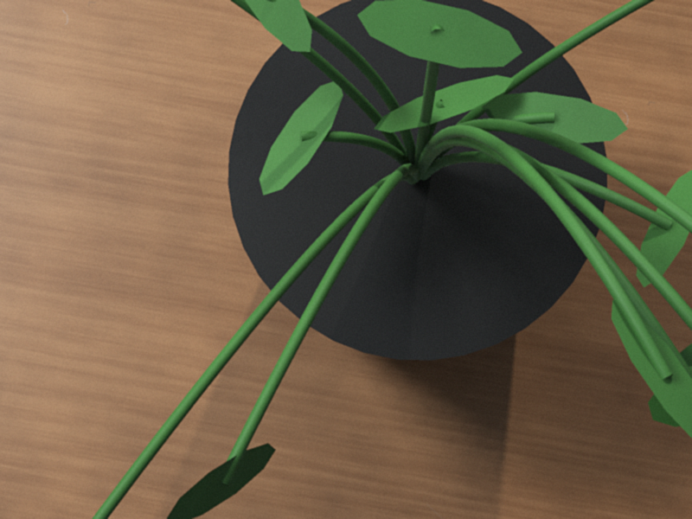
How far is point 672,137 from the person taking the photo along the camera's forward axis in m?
1.08

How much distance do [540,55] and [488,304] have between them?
4.02 inches

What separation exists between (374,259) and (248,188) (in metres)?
0.06

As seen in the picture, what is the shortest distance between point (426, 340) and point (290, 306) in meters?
0.06

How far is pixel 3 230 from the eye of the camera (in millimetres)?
1072

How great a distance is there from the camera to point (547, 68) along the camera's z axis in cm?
94.6

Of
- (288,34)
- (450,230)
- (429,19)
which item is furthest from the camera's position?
(450,230)

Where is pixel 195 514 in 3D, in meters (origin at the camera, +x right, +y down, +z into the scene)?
(-0.046, 0.078, 0.729)

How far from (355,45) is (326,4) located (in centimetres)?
14.6

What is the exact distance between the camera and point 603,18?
0.84 meters

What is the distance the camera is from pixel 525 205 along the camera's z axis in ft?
3.07

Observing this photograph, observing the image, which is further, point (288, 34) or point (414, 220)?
point (414, 220)

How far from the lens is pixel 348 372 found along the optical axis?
106.1 centimetres

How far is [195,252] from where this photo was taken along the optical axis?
107.0 cm

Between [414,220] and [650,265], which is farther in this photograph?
[414,220]

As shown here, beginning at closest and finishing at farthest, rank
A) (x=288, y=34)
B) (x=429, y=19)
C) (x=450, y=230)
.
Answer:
(x=429, y=19), (x=288, y=34), (x=450, y=230)

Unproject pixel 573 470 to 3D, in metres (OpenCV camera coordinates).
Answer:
(0.101, 0.094, 1.054)

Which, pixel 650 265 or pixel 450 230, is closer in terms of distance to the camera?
pixel 650 265

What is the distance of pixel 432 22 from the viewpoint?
0.67 metres

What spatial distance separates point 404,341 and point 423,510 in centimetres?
14.7

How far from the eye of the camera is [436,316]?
929mm

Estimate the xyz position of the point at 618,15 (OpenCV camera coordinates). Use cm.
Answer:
(9.6, -8.6, 83.8)

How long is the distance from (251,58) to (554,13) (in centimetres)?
14.0
